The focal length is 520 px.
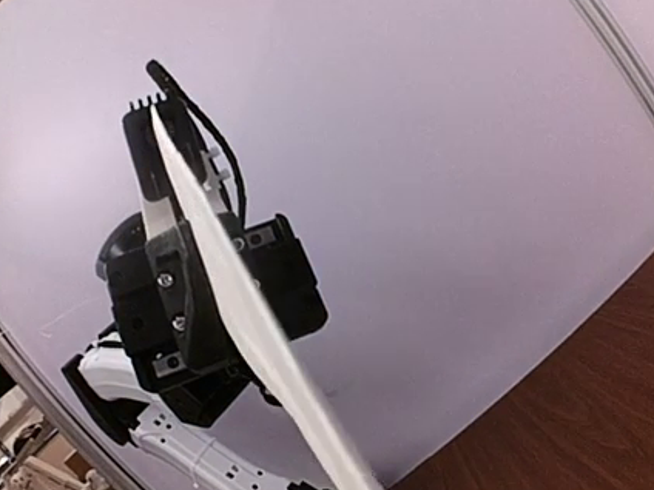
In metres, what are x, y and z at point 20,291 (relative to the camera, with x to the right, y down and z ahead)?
(-0.445, 0.064, 0.670)

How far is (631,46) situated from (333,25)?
0.463 m

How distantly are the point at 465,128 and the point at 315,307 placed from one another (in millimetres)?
529

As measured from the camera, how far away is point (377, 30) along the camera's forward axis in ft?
2.238

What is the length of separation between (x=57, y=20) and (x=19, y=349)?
18.70 inches

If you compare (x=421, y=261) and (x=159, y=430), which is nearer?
(x=159, y=430)

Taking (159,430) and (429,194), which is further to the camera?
(429,194)

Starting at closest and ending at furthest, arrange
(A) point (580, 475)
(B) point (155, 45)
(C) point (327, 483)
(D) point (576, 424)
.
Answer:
(A) point (580, 475)
(D) point (576, 424)
(B) point (155, 45)
(C) point (327, 483)

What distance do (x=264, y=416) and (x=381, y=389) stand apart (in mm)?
170

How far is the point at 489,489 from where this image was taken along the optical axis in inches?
20.79

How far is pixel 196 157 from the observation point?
0.279m

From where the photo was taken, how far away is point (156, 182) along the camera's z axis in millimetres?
259

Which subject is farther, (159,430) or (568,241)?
(568,241)

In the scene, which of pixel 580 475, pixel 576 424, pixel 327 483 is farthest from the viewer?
pixel 327 483

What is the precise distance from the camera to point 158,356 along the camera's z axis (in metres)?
0.248

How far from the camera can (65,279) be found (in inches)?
26.56

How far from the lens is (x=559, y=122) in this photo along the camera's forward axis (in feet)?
2.332

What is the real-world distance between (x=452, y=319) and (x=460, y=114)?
289mm

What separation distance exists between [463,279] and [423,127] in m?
0.220

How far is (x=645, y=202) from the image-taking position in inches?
28.78

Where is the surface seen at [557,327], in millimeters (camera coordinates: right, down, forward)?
(347, 124, 731)

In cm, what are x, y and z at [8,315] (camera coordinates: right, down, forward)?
(-47.1, 9.8, 67.1)

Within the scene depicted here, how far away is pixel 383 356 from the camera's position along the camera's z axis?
71.6 cm
